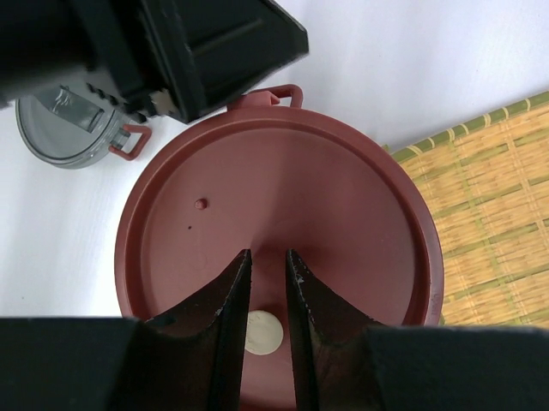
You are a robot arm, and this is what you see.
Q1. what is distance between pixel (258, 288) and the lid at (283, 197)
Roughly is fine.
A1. 4 cm

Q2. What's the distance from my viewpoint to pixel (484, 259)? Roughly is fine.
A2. 28 cm

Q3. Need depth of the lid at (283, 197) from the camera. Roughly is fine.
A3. 15 cm

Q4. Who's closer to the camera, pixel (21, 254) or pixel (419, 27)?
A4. pixel (419, 27)

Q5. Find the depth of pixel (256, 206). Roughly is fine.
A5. 15 cm

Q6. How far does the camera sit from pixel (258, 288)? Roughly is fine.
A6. 15 cm

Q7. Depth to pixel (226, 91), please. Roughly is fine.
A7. 14 cm

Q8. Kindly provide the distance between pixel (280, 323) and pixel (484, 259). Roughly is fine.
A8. 21 cm

